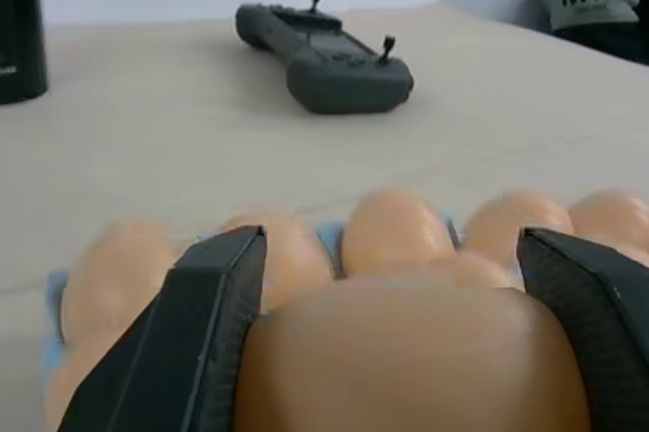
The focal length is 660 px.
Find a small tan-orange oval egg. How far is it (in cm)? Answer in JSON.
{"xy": [394, 227], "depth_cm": 22.2}
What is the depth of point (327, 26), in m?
0.58
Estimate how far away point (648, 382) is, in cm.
6.3
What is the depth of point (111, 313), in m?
0.18
